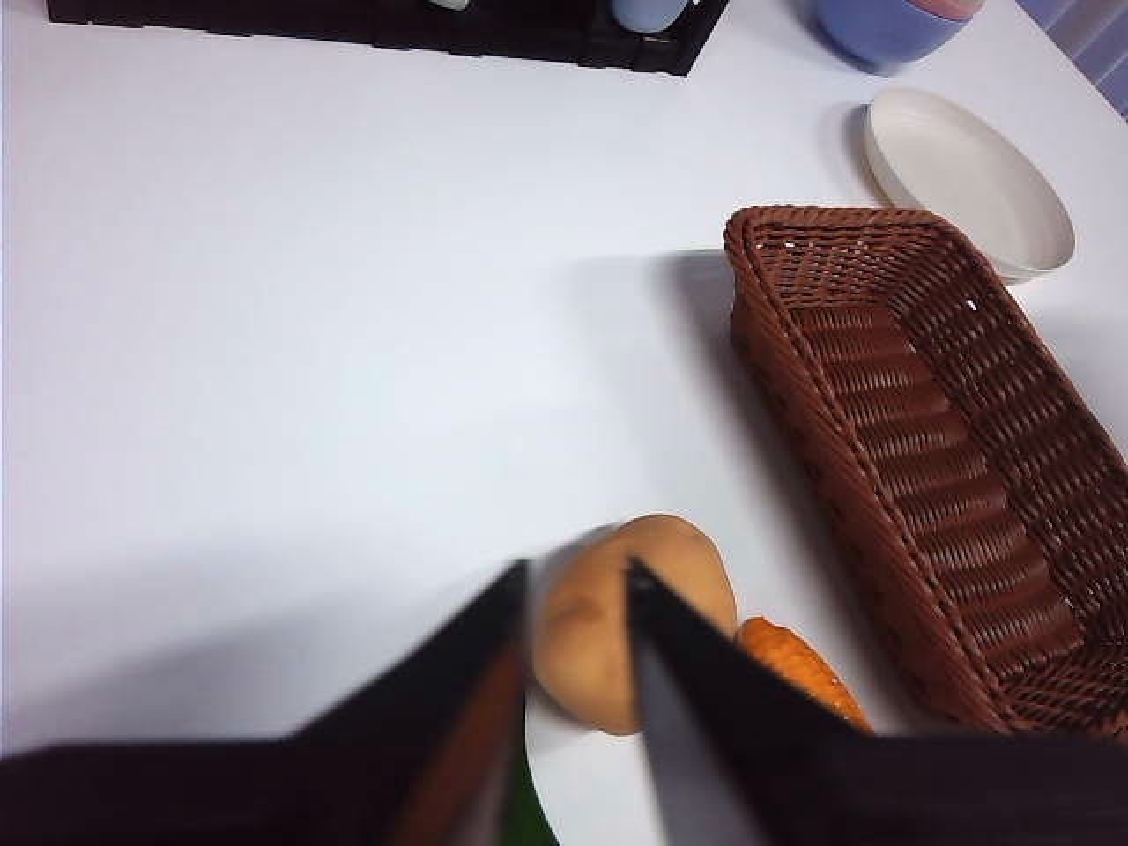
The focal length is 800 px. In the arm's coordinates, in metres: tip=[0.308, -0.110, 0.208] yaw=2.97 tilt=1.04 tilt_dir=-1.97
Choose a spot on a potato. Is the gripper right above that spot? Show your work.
Potato: pixel (607, 608)
Where the gripper would land: (384, 810)
Offset right in the image: about 0.060 m
Offset up in the image: about 0.058 m
Image right, in the arm's axes = (cos(yaw), sin(yaw)) = (cos(2.97), sin(2.97)) = (-0.985, 0.171)
Image up, in the arm's axes = (-sin(yaw), cos(yaw)) = (-0.171, -0.985)
Move = offset right * image right + offset up * image up = 0.060 * (-0.985, 0.171) + 0.058 * (-0.171, -0.985) = (-0.069, -0.047) m
Goal = tip + move = (0.308, -0.110) + (-0.069, -0.047) = (0.239, -0.157) m
Length of the move = sqrt((-0.069)^2 + (-0.047)^2) = 0.083 m
Lined up (within 0.02 m)? 0.083 >= 0.02, so no
